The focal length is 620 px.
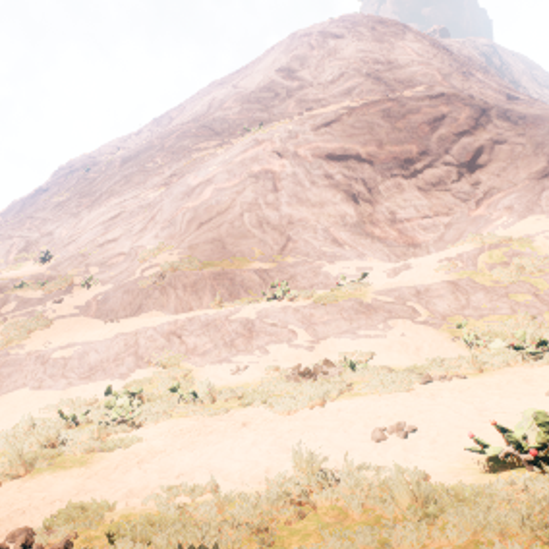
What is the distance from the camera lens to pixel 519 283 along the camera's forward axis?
16.2 metres

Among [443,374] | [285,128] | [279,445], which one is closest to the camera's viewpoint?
[279,445]

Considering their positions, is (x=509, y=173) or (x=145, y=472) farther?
(x=509, y=173)

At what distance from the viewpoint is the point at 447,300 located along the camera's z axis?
621 inches

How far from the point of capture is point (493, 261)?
58.2 ft

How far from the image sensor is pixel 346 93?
3794 centimetres

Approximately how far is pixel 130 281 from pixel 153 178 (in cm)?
1374

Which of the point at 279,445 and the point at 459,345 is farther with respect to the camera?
the point at 459,345

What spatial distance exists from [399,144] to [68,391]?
17075 millimetres

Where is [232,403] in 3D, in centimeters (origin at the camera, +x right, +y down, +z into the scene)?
(-80, 237, 1118)

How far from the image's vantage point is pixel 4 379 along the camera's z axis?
1568 cm

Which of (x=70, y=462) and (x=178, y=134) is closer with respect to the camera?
(x=70, y=462)

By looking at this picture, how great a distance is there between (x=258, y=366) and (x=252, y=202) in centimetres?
1095

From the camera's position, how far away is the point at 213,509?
470 centimetres

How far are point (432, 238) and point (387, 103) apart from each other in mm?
7674

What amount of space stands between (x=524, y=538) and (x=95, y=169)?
4052 cm

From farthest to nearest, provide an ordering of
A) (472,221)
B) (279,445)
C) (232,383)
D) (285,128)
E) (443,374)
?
1. (285,128)
2. (472,221)
3. (232,383)
4. (443,374)
5. (279,445)

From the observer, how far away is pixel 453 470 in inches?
211

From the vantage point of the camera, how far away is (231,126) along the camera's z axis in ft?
126

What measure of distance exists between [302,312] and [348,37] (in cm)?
3280

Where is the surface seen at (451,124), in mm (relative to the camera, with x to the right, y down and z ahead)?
(7010, -5998, 26272)

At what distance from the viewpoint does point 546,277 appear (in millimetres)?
16206

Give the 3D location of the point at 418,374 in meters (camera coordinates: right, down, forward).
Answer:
(2.53, 1.81, 11.35)
